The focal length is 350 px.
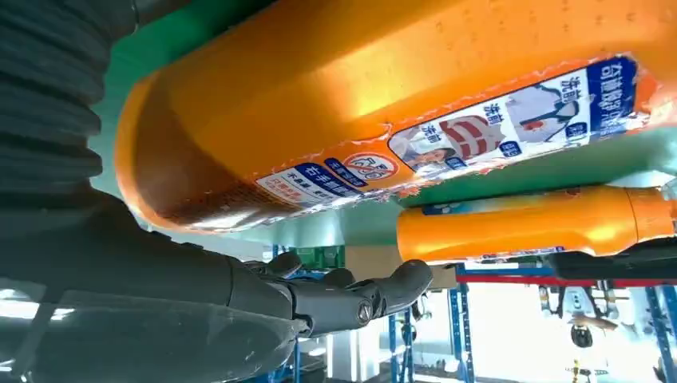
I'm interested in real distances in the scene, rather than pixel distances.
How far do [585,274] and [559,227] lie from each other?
560mm

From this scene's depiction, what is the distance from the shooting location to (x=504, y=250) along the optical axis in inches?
15.02

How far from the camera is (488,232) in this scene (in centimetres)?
38.1

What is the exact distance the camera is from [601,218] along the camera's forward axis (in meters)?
0.33

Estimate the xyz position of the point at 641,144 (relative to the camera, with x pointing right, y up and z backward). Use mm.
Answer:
(237, 39, -267)

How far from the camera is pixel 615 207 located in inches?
12.78

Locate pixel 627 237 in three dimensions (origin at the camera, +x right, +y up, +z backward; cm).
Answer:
(27.5, -4.1, -32.5)

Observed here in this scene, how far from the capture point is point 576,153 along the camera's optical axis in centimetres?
28.2

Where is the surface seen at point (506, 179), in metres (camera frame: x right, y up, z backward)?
(0.169, 0.014, -0.347)

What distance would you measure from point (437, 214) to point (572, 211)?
5.46 inches

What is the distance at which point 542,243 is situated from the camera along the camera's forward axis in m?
0.36

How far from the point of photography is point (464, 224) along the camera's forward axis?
1.302ft

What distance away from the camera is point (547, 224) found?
13.90 inches

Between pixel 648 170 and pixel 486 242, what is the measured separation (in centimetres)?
16.2

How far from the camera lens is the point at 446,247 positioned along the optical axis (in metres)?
0.41

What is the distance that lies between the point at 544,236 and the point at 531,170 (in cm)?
8.3
